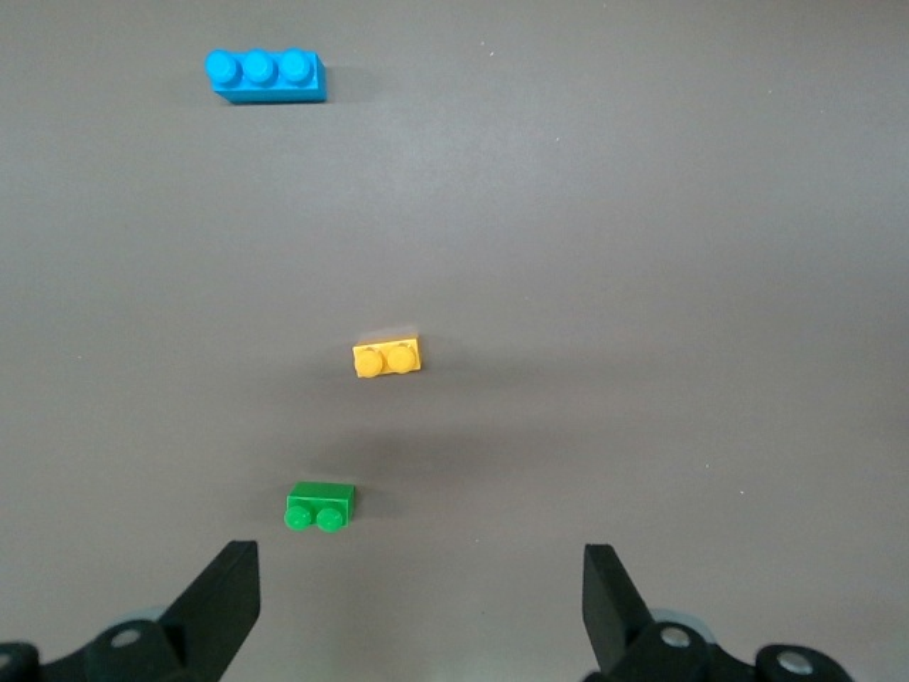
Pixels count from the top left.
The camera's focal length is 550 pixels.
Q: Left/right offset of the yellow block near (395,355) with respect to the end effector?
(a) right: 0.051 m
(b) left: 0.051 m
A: b
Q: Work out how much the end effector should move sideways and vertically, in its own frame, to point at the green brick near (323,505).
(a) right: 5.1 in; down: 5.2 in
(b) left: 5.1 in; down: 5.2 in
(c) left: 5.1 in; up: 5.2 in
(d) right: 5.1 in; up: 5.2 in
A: b
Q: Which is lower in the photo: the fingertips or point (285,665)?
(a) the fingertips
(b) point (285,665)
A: b
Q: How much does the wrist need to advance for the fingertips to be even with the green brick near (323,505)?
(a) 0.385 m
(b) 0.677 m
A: a
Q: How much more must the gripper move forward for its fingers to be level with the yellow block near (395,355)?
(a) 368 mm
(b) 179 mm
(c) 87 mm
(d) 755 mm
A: a
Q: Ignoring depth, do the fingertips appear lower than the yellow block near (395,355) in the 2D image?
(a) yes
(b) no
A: a
